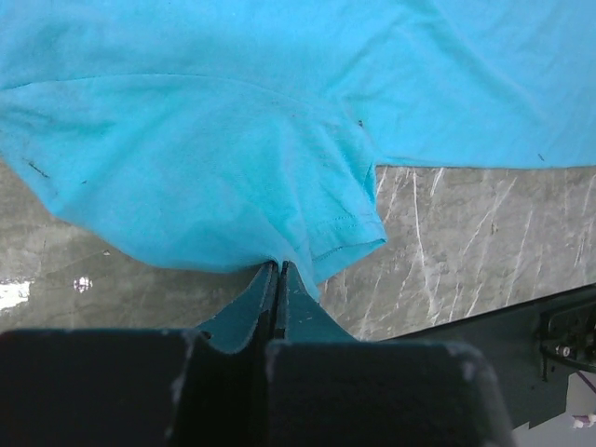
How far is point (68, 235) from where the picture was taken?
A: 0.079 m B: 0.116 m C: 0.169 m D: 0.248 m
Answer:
C
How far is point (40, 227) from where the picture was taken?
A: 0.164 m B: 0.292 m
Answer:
A
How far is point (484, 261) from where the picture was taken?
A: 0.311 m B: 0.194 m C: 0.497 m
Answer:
A
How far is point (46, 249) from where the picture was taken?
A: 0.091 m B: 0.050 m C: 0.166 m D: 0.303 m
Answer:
C
